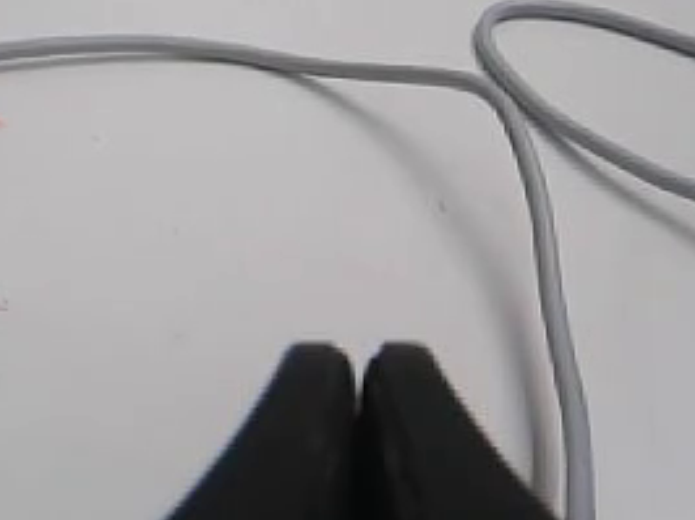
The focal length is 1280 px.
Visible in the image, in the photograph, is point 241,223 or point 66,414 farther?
point 241,223

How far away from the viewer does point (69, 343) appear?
1.256ft

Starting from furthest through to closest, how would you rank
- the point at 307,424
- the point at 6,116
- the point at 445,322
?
1. the point at 6,116
2. the point at 445,322
3. the point at 307,424

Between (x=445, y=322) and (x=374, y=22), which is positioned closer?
(x=445, y=322)

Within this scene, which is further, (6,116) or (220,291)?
(6,116)

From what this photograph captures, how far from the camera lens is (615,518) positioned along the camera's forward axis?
1.153ft

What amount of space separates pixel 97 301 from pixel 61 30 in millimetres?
165

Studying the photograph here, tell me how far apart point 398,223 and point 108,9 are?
0.177 metres

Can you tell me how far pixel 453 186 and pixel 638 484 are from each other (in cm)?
13.7

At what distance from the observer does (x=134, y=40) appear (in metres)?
0.511

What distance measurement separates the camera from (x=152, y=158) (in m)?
0.455

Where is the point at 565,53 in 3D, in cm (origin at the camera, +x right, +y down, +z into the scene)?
(9.2, -8.7, 53.8)

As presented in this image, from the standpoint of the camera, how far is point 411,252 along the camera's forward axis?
0.429 m

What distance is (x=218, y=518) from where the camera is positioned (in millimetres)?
86

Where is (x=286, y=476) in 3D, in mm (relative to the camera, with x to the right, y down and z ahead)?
(-4, 15, 92)

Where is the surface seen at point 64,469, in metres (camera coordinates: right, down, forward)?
(-0.075, 0.055, 0.348)

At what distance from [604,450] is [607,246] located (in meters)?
0.091

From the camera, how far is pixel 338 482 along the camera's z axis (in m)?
0.093

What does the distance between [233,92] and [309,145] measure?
4.4 cm

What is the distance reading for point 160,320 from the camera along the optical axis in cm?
39.4

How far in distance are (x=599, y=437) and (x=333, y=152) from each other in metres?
0.150

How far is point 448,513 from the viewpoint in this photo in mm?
87

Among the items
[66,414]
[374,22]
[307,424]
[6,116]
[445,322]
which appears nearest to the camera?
[307,424]
